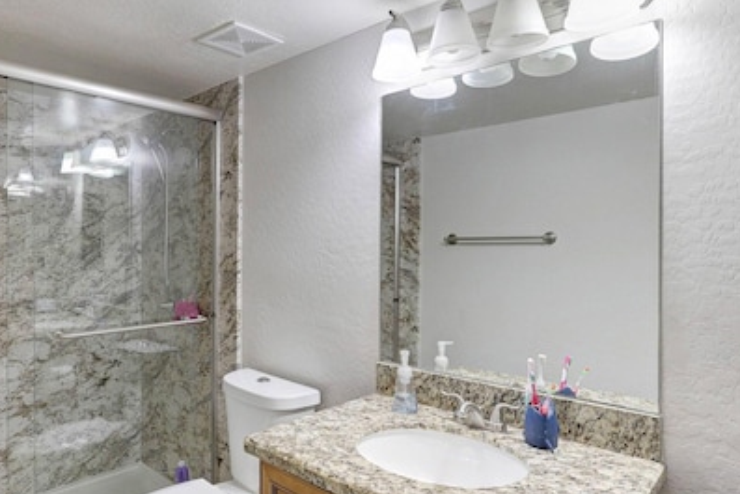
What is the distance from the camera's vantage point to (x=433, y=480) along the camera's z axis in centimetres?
136

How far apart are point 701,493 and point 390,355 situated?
91cm

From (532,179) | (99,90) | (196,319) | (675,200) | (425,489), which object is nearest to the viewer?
(425,489)

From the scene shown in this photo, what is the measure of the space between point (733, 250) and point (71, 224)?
2331 millimetres

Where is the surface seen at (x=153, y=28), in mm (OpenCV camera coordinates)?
(-807, -805, 1833)

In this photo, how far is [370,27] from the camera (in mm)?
1837

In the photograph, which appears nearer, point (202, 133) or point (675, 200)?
point (675, 200)

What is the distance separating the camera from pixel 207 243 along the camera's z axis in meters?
2.44

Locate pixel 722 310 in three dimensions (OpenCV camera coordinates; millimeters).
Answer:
(776, 143, 1183)

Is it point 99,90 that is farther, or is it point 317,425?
point 99,90

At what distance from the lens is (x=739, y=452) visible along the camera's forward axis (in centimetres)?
115

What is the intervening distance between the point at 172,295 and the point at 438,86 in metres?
1.57

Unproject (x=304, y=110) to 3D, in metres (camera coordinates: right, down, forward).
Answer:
(-0.27, -0.55, 2.06)

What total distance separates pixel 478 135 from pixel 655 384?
83 cm

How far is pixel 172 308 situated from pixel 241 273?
0.39 meters

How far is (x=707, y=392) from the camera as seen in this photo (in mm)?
1198

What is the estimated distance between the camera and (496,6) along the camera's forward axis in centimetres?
140

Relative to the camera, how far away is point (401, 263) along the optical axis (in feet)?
5.76

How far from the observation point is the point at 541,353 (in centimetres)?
146

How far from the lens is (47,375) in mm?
2121

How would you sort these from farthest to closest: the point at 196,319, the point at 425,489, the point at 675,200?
the point at 196,319, the point at 675,200, the point at 425,489

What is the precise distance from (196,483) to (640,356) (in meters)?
1.56

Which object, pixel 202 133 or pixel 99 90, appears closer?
pixel 99 90
